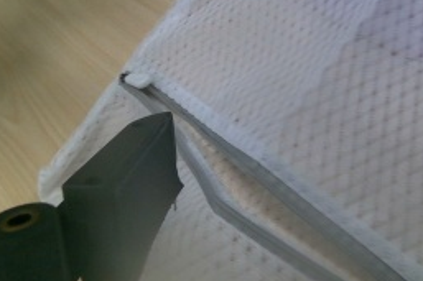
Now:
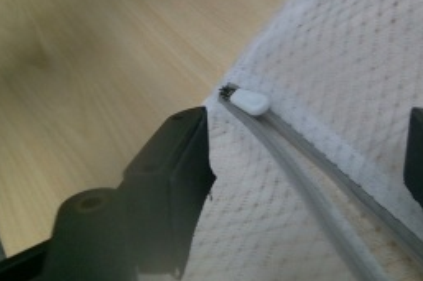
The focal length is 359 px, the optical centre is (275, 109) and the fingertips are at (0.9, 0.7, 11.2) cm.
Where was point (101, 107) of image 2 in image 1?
[30, 100]
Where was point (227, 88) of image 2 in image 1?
[124, 74]
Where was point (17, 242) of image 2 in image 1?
out of view
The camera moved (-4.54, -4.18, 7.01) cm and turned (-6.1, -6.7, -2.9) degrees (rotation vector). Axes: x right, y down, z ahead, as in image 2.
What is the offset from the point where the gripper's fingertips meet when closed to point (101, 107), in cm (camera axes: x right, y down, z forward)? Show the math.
Same point in image 1: (30, 100)
Lens distortion: small
Without the rotation = (30, 100) rotated by (6.1, 6.7, 2.9) degrees = (87, 53)
Parallax in y = 53 - 107 = -54 px
Pixels from centre = 53 - 109 = -56 px
Depth = (focal length × move down - pixels from centre × move ahead) / parallax = (359 × (-4.18) - (-56) × 7.01) / (-54) = (-1500.62 - (-392.56)) / (-54) = -1108.06 / (-54) = 20.5 cm
Right of the camera = (x - centre x) × depth / focal length = (101 - 275) × 20.5 / 359 = -9.9 cm
Down from the camera = (y - centre y) × depth / focal length = (107 - 109) × 20.5 / 359 = -0.1 cm
From the fingertips = (right, down, depth) - fingertips = (-9.9, -0.1, 20.5) - (0.9, 0.7, 11.2) = (-10.8, -0.8, 9.3) cm
Between the fingers? no
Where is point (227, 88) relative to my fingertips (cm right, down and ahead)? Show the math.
Same point in image 1: (124, 74)
Lens distortion: small
Without the rotation = (124, 74) rotated by (6.1, 6.7, 2.9) degrees = (172, 31)
Parallax in y = 31 - 88 = -57 px
Pixels from centre = 31 - 109 = -78 px
Depth = (focal length × move down - pixels from centre × move ahead) / parallax = (359 × (-4.18) - (-78) × 7.01) / (-57) = (-1500.62 - (-546.78)) / (-57) = -953.84 / (-57) = 16.7 cm
Right of the camera = (x - centre x) × depth / focal length = (227 - 275) × 16.7 / 359 = -2.2 cm
Down from the camera = (y - centre y) × depth / focal length = (88 - 109) × 16.7 / 359 = -1.0 cm
From the fingertips = (right, down, depth) - fingertips = (-2.2, -1.0, 16.7) - (0.9, 0.7, 11.2) = (-3.1, -1.7, 5.5) cm
Between the fingers? no
